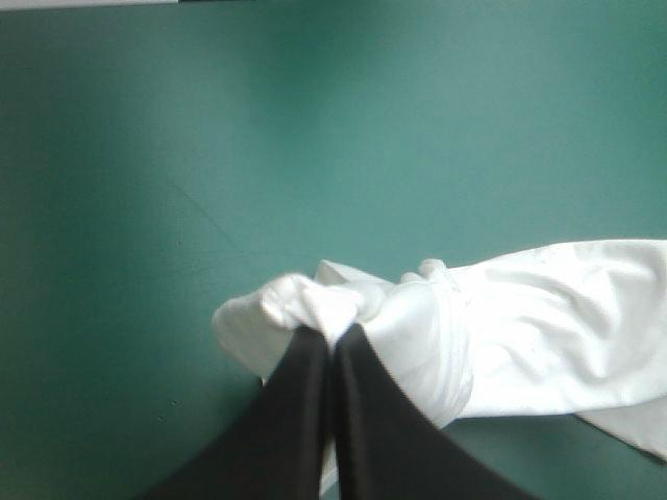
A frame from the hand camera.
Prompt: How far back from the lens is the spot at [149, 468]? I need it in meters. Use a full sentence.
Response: The distance from the camera to the spot at [149, 468] is 0.369m.

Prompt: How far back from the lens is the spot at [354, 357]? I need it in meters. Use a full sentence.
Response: The distance from the camera to the spot at [354, 357] is 0.097m.

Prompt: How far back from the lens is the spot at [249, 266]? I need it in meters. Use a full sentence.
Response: The distance from the camera to the spot at [249, 266] is 0.450m.

